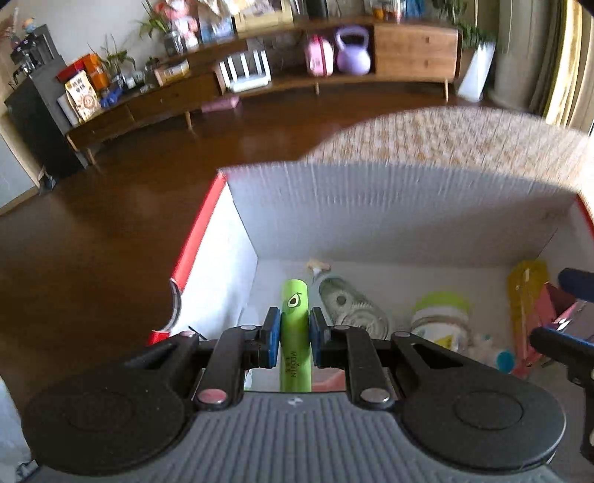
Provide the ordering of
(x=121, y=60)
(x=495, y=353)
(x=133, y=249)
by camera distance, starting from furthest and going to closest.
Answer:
(x=121, y=60) → (x=133, y=249) → (x=495, y=353)

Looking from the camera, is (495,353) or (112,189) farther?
(112,189)

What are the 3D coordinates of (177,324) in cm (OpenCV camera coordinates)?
(-6.0, 3.9, 13.1)

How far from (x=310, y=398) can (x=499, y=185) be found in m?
0.179

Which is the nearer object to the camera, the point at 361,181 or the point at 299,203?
the point at 361,181

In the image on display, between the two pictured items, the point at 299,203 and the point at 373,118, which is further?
the point at 373,118

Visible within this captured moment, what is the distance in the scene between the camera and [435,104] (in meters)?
1.295

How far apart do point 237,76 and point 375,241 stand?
5.112 ft

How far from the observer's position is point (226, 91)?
4.402 ft

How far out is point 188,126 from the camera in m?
1.511

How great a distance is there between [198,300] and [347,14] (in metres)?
1.780

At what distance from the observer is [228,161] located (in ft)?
4.072

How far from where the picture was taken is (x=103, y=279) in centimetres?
97.6

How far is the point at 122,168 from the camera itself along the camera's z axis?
57.06 inches

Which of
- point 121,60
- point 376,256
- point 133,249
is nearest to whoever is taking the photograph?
point 376,256

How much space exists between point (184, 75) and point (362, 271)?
152.1cm

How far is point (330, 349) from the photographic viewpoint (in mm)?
93

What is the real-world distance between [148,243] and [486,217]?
3.762 ft

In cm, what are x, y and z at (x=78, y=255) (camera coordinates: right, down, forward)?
(-108.7, 3.7, 109.4)

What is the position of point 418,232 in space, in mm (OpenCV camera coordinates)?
(96, -12, 199)

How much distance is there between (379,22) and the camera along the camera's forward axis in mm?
1008

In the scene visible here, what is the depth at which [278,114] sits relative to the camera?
56.03 inches

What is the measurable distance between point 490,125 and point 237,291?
467 mm
